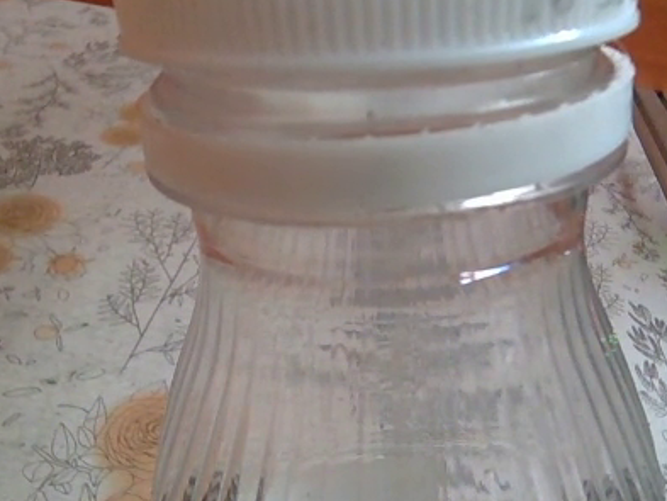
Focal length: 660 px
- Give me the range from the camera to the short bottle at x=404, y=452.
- 6.6 cm
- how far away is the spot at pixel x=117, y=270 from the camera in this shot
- 33.4 cm
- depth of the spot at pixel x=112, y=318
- 30.6 cm
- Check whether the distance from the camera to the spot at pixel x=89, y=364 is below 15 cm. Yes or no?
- no
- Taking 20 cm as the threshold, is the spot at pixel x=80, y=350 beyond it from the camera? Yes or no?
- yes
